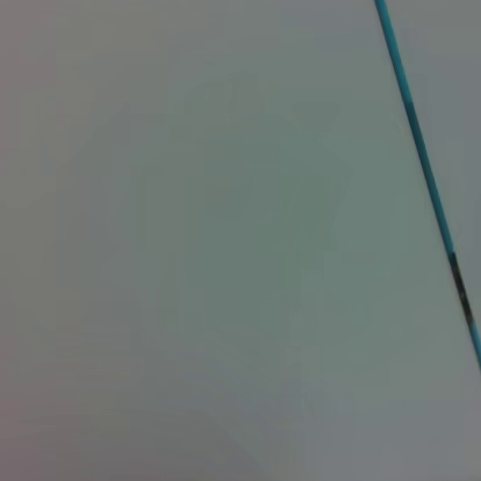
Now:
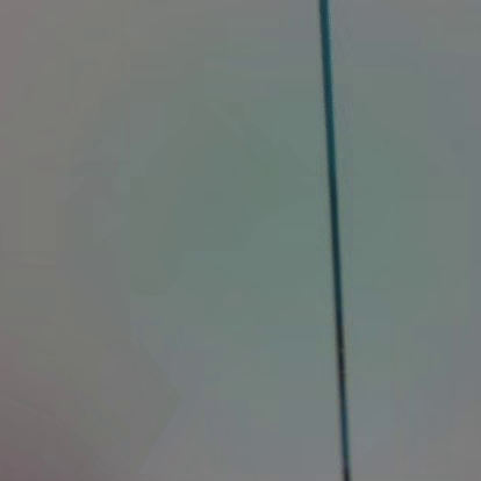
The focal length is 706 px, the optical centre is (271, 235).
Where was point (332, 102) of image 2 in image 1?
[397, 51]
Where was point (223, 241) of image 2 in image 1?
[315, 223]
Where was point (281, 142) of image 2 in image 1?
[352, 107]
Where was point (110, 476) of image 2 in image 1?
[260, 477]
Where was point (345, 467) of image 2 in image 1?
out of view
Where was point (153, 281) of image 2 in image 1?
[255, 281]
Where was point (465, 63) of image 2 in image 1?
out of view
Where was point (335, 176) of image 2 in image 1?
[417, 127]
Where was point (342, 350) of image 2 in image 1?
[465, 301]
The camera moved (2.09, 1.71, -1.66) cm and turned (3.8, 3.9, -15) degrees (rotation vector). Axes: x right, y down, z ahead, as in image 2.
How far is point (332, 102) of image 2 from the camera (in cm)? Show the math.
In image 1: (397, 51)
Lens distortion: small
Without the rotation = (397, 51) rotated by (-3.8, -3.9, 15) degrees = (383, 133)
Parallax in x = 383 − 332 = 51 px
Pixels from centre = 383 − 271 = 112 px
Depth = (focal length × move right − pixels from centre × move ahead) ÷ parallax = (706 × 2.09 − 112 × (-1.66)) ÷ 51 = (1475.54 − (-185.92)) ÷ 51 = 1661.46 ÷ 51 = 32.6 cm
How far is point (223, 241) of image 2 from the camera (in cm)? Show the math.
In image 1: (315, 223)
Lens distortion: small
Without the rotation = (315, 223) rotated by (-3.8, -3.9, 15) degrees = (263, 275)
Parallax in x = 263 − 223 = 40 px
Pixels from centre = 263 − 271 = -8 px
Depth = (focal length × move right − pixels from centre × move ahead) ÷ parallax = (706 × 2.09 − (-8) × (-1.66)) ÷ 40 = (1475.54 − 13.28) ÷ 40 = 1462.26 ÷ 40 = 36.6 cm
